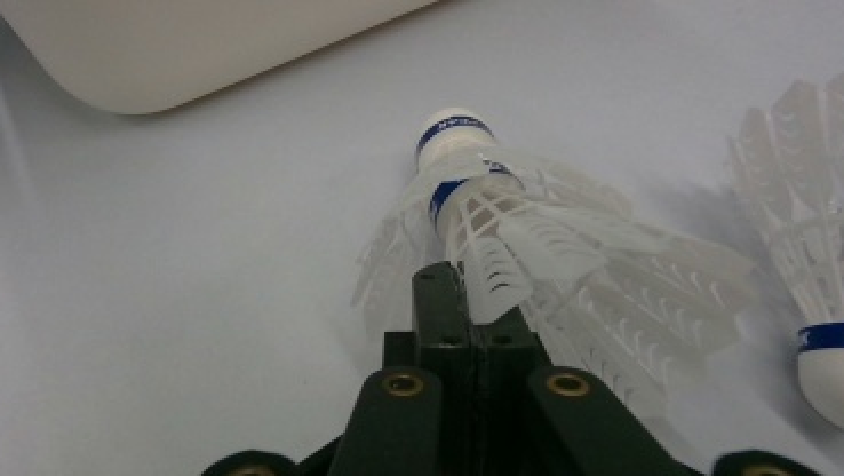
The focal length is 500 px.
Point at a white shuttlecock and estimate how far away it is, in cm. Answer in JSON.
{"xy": [813, 154], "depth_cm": 11.7}
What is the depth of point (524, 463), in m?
0.07
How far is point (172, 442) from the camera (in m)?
0.12
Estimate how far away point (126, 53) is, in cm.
16.0
